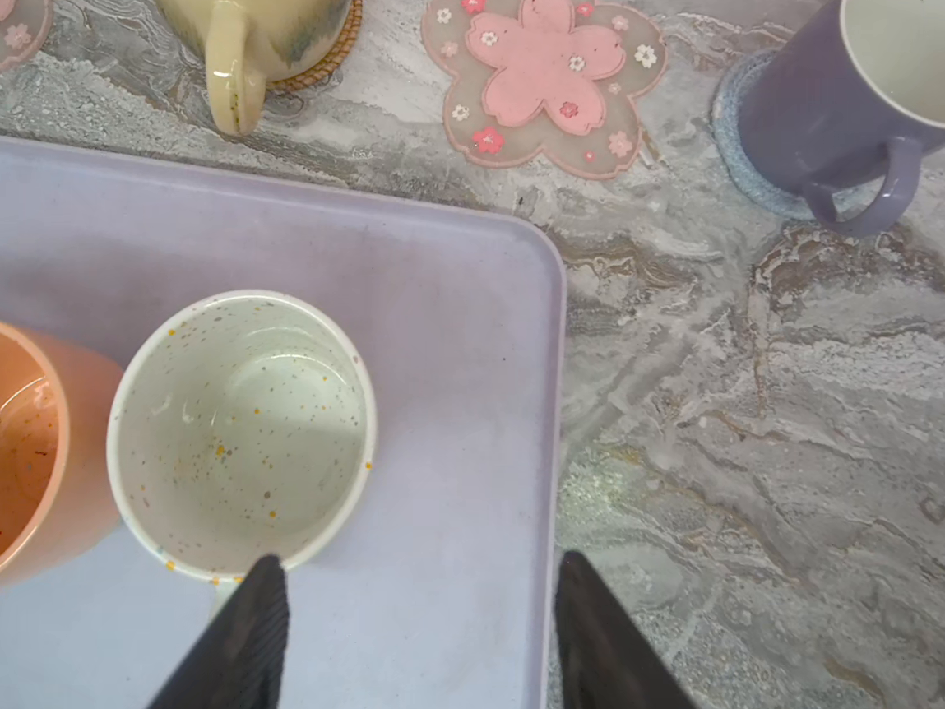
Prompt: A hand reaching in from which edge of the photo is more likely to knock the pale blue knitted coaster at pixel (x=736, y=158), right or left?
Response: Right.

Prompt: If the camera rolled a half turn around its lens axis, which side of the image would the speckled white mug at pixel (x=243, y=431) be on, left or right?
Response: Right.

